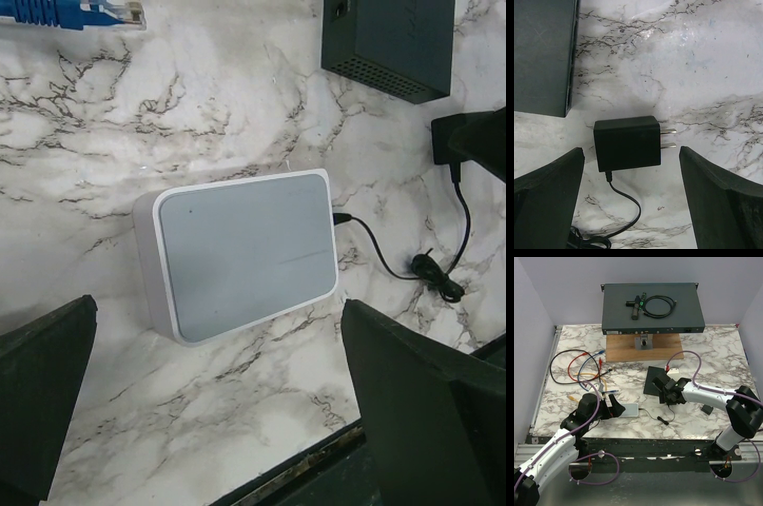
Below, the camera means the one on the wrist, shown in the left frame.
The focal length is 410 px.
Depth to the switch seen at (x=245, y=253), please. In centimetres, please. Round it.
19 cm
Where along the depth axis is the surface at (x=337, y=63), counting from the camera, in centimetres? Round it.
24 cm
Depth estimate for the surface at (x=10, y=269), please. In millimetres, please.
153 mm
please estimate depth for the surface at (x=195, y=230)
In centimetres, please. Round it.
18 cm
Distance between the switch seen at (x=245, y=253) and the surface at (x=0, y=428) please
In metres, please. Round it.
0.12 m
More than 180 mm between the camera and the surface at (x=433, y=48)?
yes
